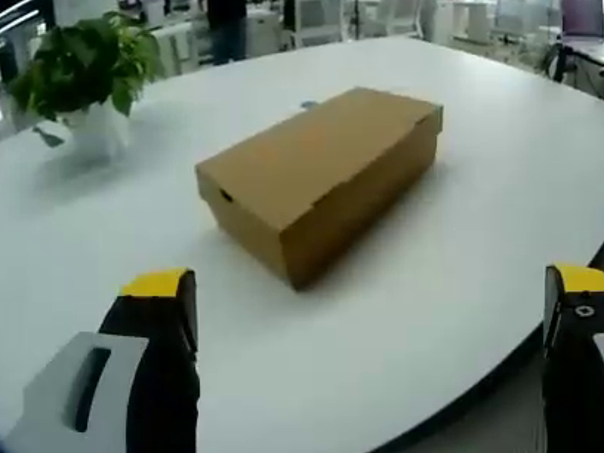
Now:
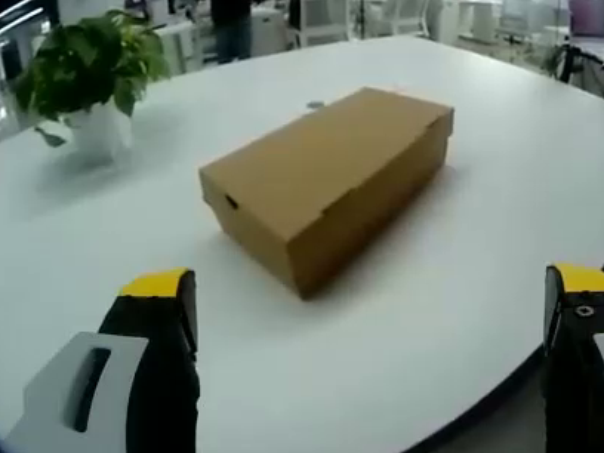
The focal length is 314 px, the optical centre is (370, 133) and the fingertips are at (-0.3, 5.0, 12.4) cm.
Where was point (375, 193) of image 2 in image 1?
[365, 187]
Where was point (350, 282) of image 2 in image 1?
[343, 273]
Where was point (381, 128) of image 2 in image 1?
[371, 125]
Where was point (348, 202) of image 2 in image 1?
[339, 195]
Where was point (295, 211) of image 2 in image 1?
[288, 203]
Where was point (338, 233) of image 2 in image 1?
[330, 225]
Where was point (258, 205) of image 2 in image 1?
[252, 198]
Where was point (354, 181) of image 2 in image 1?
[344, 175]
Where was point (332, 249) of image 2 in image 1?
[324, 241]
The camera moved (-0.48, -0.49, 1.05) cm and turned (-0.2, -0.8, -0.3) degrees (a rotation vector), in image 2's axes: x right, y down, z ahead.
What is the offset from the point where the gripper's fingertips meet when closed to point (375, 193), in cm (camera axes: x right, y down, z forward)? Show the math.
Match in image 1: (365, 187)
Lens distortion: small
Without the rotation = (365, 187) rotated by (0.2, 0.8, 0.3) degrees = (369, 186)
Parallax in y = 186 − 193 = -7 px, too small to triangulate
Estimated depth ≈ 31.0 cm
Right of the camera = (x − centre x) × depth / focal length = (375 − 370) × 31.0 / 314 = 0.5 cm
Down from the camera = (y − centre y) × depth / focal length = (193 − 133) × 31.0 / 314 = 5.9 cm
Offset = (right, down, depth) − fingertips = (0.5, 5.9, 31.0) − (-0.3, 5.0, 12.4) = (0.8, 0.9, 18.6) cm
Is that point where the fingertips would close? no
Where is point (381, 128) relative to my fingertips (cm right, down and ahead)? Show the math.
Match in image 1: (371, 125)
Lens distortion: small
Without the rotation = (371, 125) rotated by (0.2, 0.8, 0.3) degrees = (375, 124)
Parallax in x = 375 − 381 = -6 px, too small to triangulate
Estimated depth ≈ 38.0 cm
Right of the camera ≈ 1.2 cm
Down from the camera ≈ -0.7 cm
Offset = (right, down, depth) − fingertips = (1.2, -0.7, 38.0) − (-0.3, 5.0, 12.4) = (1.5, -5.7, 25.6) cm
Is that point where the fingertips would close? no
